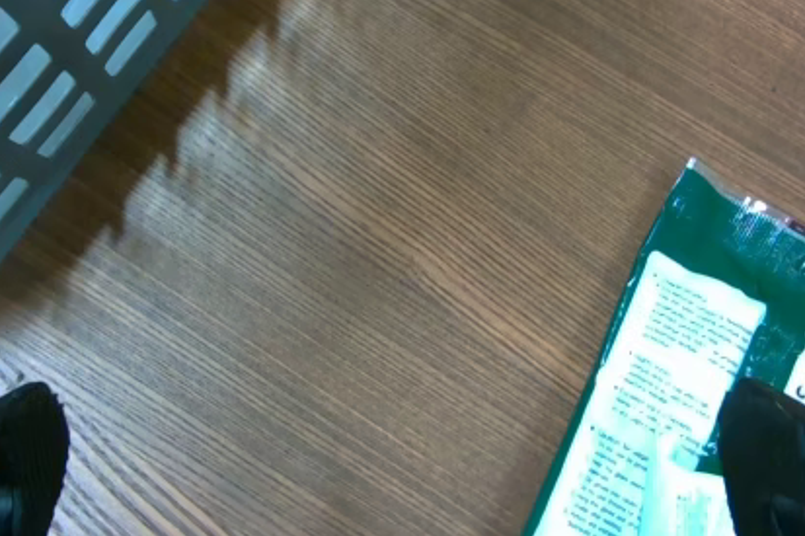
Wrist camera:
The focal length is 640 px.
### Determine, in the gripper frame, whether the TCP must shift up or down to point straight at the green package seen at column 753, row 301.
It's down.

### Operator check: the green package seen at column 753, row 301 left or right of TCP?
My answer: right.

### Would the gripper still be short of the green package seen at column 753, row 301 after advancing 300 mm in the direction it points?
no

